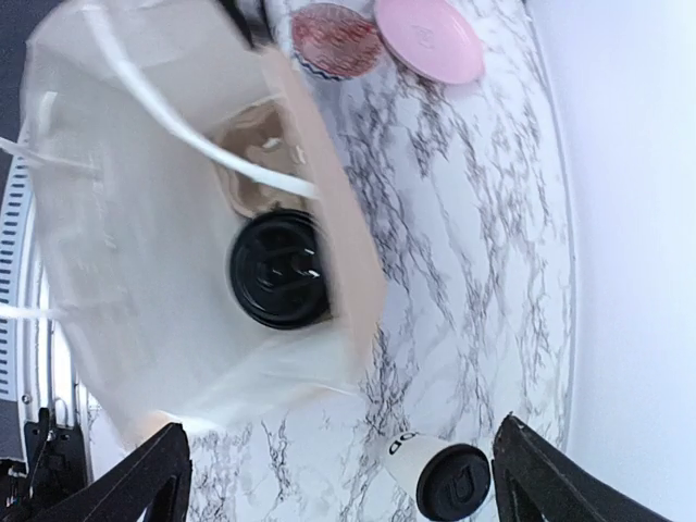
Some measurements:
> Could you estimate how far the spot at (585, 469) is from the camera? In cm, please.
49.6 cm
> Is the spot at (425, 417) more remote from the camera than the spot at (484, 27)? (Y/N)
N
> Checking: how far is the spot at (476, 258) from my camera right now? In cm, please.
49.5 cm
